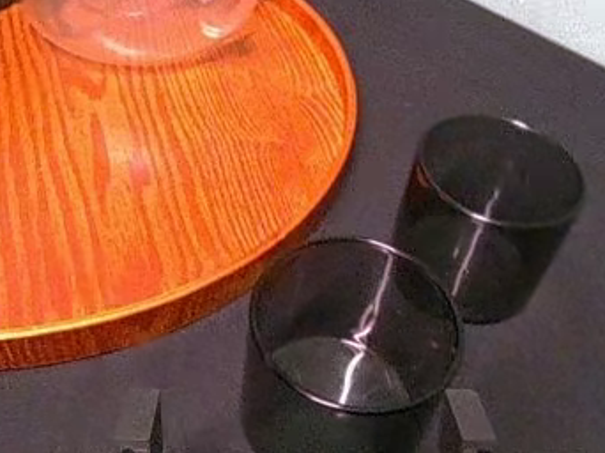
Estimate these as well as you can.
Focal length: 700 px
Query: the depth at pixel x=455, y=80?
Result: 41.4 cm
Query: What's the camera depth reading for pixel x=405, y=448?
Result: 22.0 cm
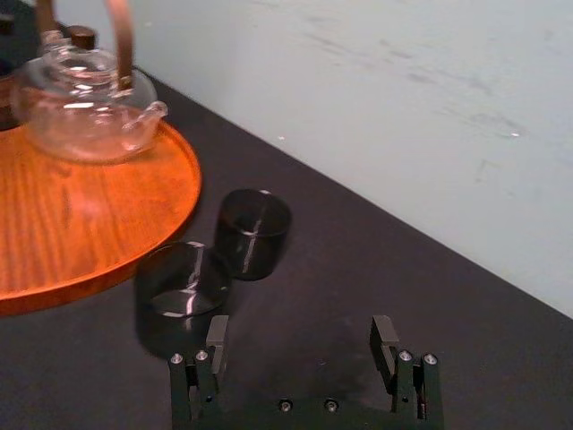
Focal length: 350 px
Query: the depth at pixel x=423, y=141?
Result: 42.6 cm
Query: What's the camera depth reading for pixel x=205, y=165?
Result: 45.1 cm
